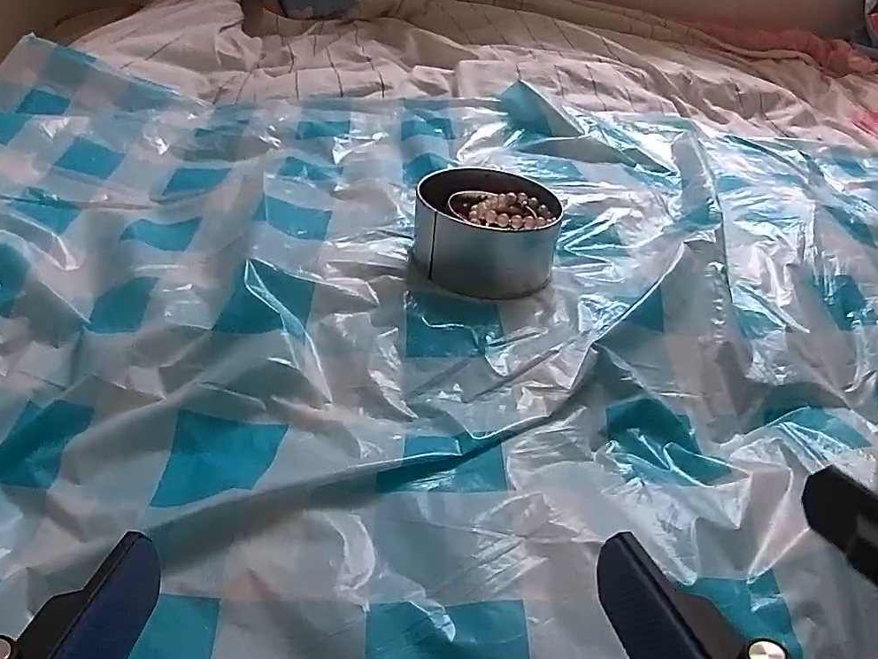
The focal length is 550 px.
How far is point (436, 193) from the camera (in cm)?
36.6
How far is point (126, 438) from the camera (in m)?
0.25
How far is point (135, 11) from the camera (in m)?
0.72
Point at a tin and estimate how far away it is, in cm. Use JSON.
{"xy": [486, 234], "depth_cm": 31.1}
